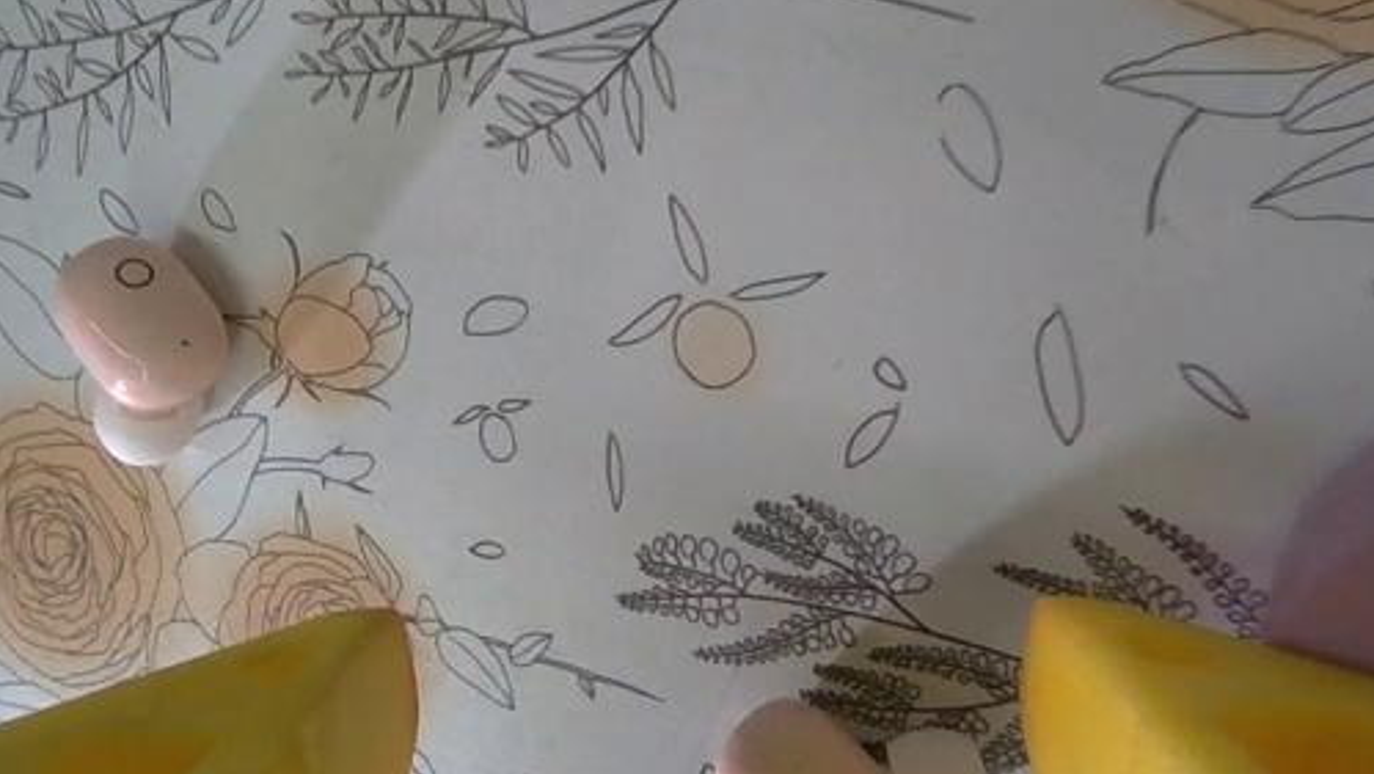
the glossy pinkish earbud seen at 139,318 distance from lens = 12 centimeters
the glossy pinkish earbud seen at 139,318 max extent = 3 centimeters
